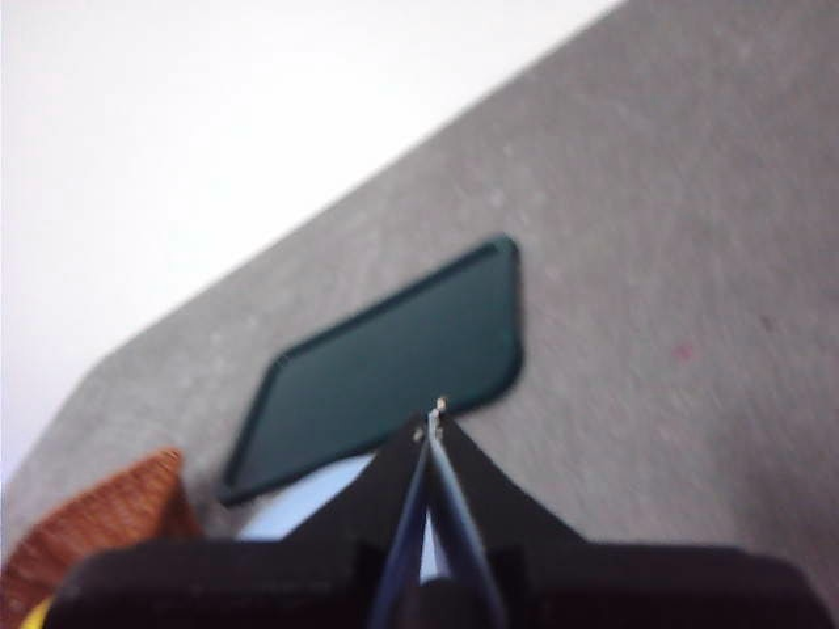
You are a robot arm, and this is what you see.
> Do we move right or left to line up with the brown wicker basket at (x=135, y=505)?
left
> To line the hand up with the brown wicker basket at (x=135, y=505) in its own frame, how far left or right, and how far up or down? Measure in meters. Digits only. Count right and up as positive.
[-0.219, -0.221]
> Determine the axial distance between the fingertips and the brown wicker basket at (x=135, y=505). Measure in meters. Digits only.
0.256
